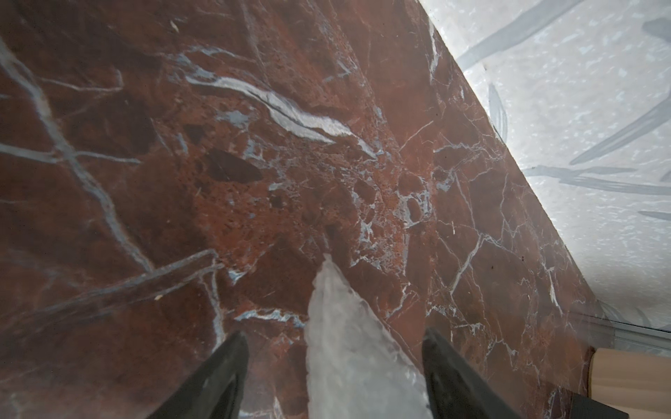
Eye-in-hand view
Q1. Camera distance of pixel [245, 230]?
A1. 0.123 meters

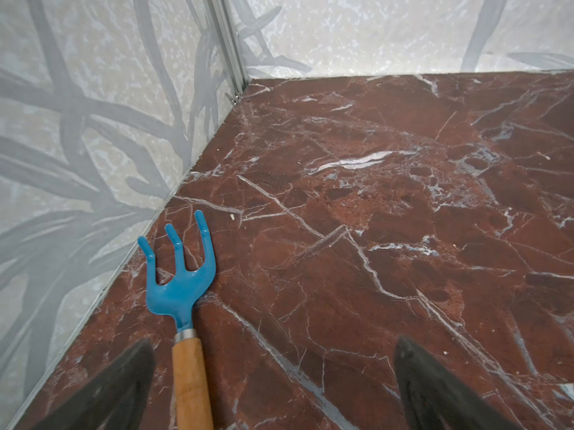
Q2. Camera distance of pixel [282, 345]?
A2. 0.192 meters

